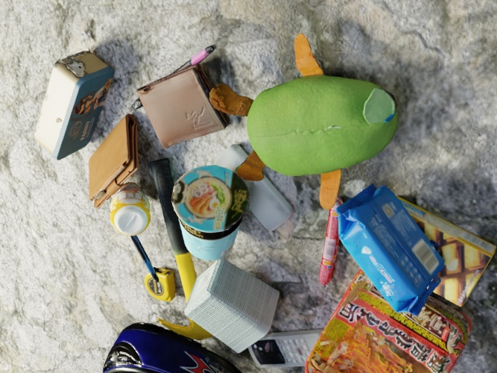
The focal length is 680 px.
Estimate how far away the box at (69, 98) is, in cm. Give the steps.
Edges: (92, 52), (54, 158)
Physical size ≈ 18.0 cm
Size in the image = √((92 − 54)² + (158 − 52)²) = 113 px
Depth = focal length × physical size ÷ size in the image = 680 × 18.0 ÷ 113 = 108.3 cm
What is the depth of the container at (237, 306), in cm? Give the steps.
Edges: (195, 281), (270, 329)
Physical size ≈ 13.6 cm
Size in the image = √((270 − 195)² + (329 − 281)²) = 89 px
Depth = focal length × physical size ÷ size in the image = 680 × 13.6 ÷ 89 = 103.9 cm
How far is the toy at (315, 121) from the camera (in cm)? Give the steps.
Edges: (210, 91), (341, 178)
Physical size ≈ 19.8 cm
Size in the image = √((341 − 210)² + (178 − 91)²) = 157 px
Depth = focal length × physical size ÷ size in the image = 680 × 19.8 ÷ 157 = 85.8 cm
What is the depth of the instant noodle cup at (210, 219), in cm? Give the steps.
Edges: (210, 165), (210, 260)
Physical size ≈ 14.0 cm
Size in the image = 260 − 165 = 95 px
Depth = focal length × physical size ÷ size in the image = 680 × 14.0 ÷ 95 = 100.2 cm
